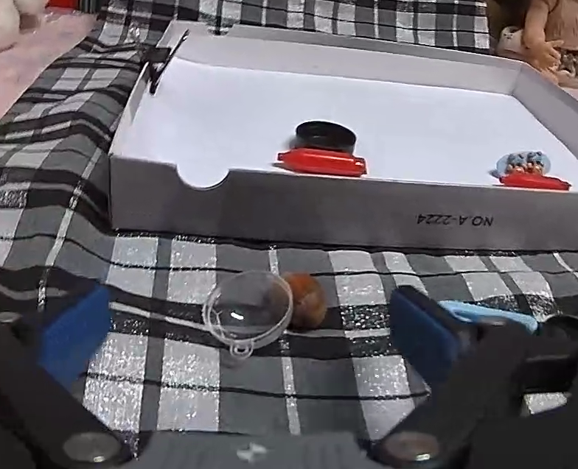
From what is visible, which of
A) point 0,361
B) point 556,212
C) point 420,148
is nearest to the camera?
point 0,361

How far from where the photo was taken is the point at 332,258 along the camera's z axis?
0.748 feet

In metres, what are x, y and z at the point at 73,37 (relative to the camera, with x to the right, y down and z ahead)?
(-0.191, -0.171, 0.436)

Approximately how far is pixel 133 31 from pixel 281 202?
0.319 metres

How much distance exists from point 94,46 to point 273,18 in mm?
173

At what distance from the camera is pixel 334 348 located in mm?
188

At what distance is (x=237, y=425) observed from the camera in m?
0.156

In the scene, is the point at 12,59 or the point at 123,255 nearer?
the point at 123,255

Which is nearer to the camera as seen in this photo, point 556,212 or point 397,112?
point 556,212

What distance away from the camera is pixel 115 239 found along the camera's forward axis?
22.0cm

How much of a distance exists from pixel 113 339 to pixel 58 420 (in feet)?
0.351

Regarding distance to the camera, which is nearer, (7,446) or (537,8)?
(7,446)

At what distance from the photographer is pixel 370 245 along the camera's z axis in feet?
0.775

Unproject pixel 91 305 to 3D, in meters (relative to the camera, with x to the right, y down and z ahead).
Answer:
(-0.046, 0.018, 0.124)

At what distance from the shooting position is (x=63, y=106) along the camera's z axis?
0.286m

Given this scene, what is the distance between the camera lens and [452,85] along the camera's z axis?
430 millimetres

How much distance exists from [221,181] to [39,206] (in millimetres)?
79

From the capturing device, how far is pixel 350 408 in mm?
167

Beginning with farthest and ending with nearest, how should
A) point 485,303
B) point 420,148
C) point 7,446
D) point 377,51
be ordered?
point 377,51, point 420,148, point 485,303, point 7,446

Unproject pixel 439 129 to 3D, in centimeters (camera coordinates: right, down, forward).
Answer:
(10.2, -6.8, 35.5)

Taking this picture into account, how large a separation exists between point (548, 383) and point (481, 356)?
0.014 metres

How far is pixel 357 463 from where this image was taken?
6.2cm

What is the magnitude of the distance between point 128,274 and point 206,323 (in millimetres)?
39
